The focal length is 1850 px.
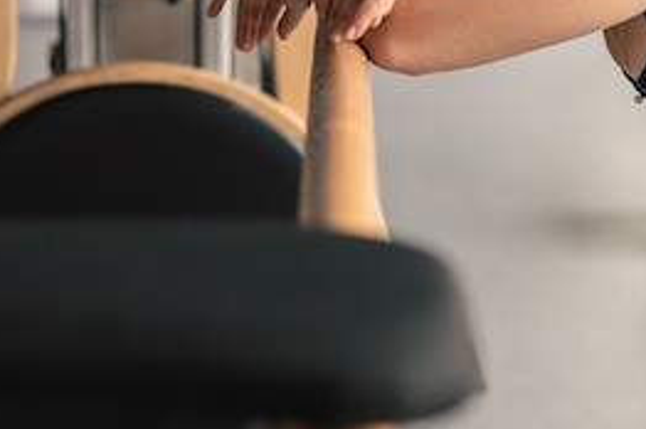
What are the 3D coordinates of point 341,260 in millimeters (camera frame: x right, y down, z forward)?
(7, 17, 695)

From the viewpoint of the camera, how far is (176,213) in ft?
7.94

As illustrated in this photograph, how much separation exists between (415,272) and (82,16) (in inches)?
82.8

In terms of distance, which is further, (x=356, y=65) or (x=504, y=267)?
(x=504, y=267)

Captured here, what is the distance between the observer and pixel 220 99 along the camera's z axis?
2.40m

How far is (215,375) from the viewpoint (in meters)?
0.62

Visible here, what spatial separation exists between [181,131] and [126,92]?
9cm

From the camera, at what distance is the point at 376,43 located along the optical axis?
1.41m

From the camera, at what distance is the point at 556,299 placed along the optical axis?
4230 millimetres

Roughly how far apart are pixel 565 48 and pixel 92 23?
16.2ft

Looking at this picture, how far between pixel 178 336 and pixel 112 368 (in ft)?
0.08

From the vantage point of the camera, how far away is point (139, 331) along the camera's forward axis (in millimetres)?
637

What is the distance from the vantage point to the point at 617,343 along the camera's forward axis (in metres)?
3.94

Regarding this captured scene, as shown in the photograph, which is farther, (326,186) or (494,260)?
(494,260)

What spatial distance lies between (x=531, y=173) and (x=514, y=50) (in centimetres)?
390

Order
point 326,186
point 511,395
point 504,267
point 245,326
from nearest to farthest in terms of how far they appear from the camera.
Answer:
point 245,326
point 326,186
point 511,395
point 504,267

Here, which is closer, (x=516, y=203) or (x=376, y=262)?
(x=376, y=262)

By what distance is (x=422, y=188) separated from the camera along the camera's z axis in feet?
16.7

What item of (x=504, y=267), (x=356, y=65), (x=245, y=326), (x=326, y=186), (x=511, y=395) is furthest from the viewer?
(x=504, y=267)

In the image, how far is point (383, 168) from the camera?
5.30 metres

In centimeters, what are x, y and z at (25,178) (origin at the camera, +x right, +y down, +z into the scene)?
(-39, -5, 246)

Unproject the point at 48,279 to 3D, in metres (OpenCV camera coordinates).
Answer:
(-0.10, 0.02, 0.67)

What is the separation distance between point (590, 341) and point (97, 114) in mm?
1805
